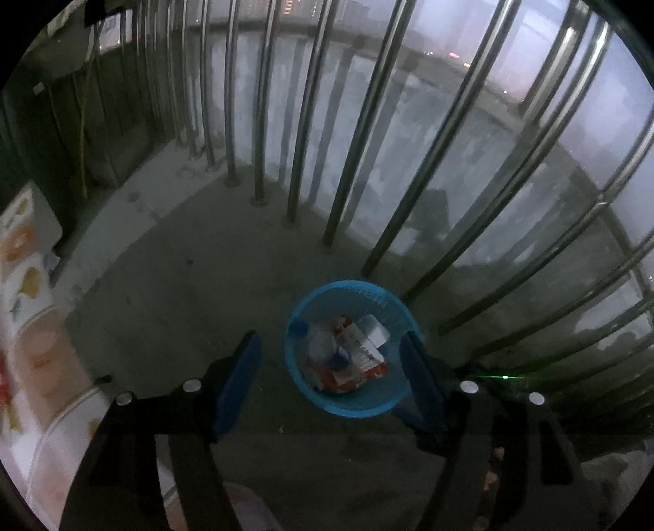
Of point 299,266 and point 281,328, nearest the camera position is point 281,328.
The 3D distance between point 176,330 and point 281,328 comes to 26.1 centimeters.
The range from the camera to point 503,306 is 55.2 centimeters.
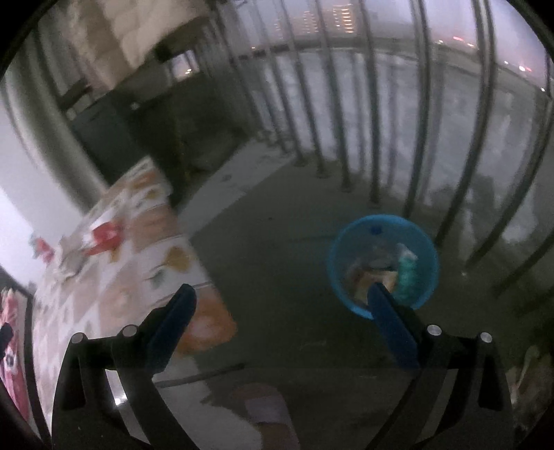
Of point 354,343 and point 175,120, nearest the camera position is point 354,343.
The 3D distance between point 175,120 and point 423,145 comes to 139.4 centimeters.
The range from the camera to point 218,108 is 135.5 centimeters.
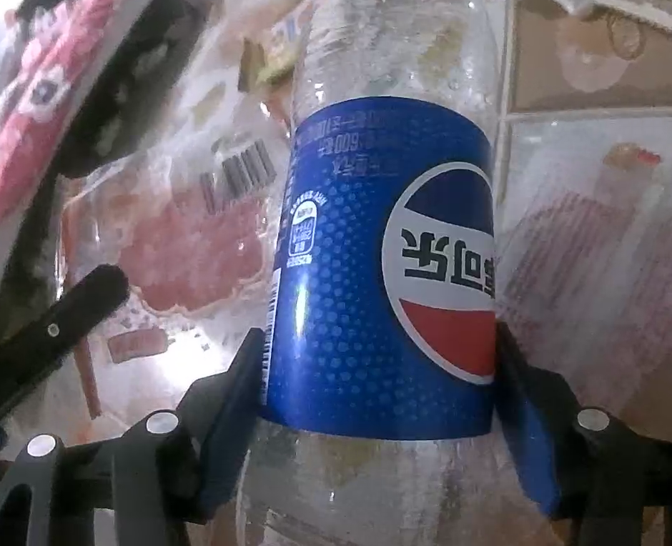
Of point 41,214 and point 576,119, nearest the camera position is point 576,119.
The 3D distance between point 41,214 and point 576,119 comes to 192.6 centimeters.
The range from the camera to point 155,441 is 7.4 centimeters.
